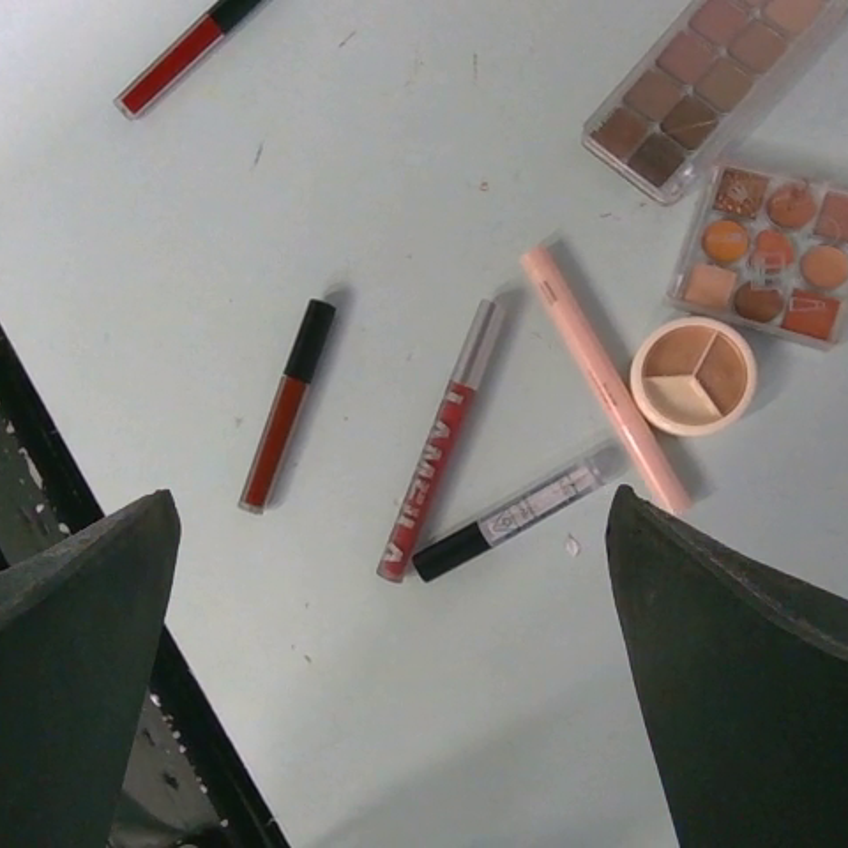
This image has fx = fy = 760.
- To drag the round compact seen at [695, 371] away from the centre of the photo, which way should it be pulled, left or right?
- Right.
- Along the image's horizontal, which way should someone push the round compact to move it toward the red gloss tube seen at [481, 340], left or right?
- Left.
